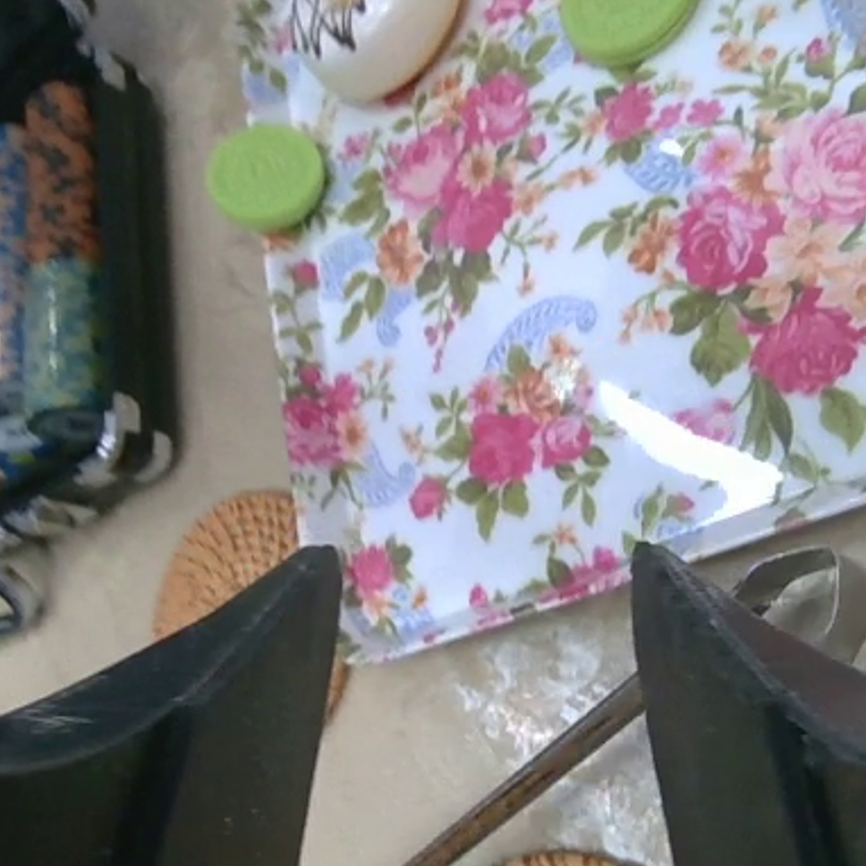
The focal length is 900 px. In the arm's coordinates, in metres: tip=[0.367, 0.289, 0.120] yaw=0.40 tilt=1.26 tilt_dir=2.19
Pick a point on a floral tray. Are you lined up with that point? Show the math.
Floral tray: at (692, 302)
Going straight down, the gripper lands at: (700, 628)
Offset right in the picture ≈ 0.007 m
Offset up in the picture ≈ 0.086 m
Picture right, in the arm's axes = (cos(yaw), sin(yaw)) = (cos(0.40), sin(0.40)) = (0.921, 0.389)
Picture up, in the arm's axes = (-sin(yaw), cos(yaw)) = (-0.389, 0.921)
Move = offset right * picture right + offset up * picture up = 0.007 * (0.921, 0.389) + 0.086 * (-0.389, 0.921) = (-0.027, 0.082) m
Target = tip + move = (0.367, 0.289) + (-0.027, 0.082) = (0.340, 0.371) m
Length of the move = sqrt((-0.027)^2 + 0.082^2) = 0.086 m
Lined up (within 0.02 m)? 0.086 >= 0.02, so no
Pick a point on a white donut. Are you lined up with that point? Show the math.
White donut: at (375, 7)
Going straight down, the gripper lands at: (700, 628)
Offset right in the picture ≈ -0.078 m
Offset up in the picture ≈ 0.203 m
Picture right, in the arm's axes = (cos(yaw), sin(yaw)) = (cos(0.40), sin(0.40)) = (0.921, 0.389)
Picture up, in the arm's axes = (-sin(yaw), cos(yaw)) = (-0.389, 0.921)
Move = offset right * picture right + offset up * picture up = -0.078 * (0.921, 0.389) + 0.203 * (-0.389, 0.921) = (-0.151, 0.157) m
Target = tip + move = (0.367, 0.289) + (-0.151, 0.157) = (0.216, 0.446) m
Length of the move = sqrt((-0.151)^2 + 0.157^2) = 0.218 m
Lined up (within 0.02 m)? 0.218 >= 0.02, so no
